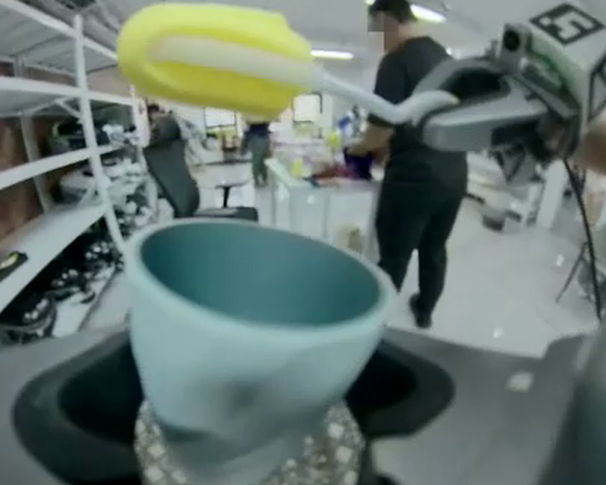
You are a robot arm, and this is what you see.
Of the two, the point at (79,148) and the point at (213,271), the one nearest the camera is the point at (213,271).
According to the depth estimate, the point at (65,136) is 0.910 meters from the camera.
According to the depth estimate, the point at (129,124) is 1.720 meters from the camera.
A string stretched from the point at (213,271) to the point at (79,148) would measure 1.939 meters.
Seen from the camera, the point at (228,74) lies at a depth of 0.078 meters.
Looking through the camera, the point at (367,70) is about 4.695 meters away.
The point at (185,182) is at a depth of 1.298 meters.
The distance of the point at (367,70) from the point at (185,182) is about 5.592 meters.
